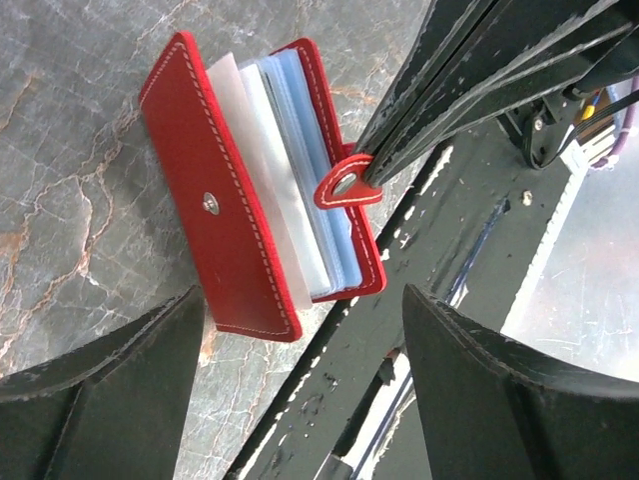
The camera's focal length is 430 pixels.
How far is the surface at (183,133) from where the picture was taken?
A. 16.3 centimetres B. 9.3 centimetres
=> A.
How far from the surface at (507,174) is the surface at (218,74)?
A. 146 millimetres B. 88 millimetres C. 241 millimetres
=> C.
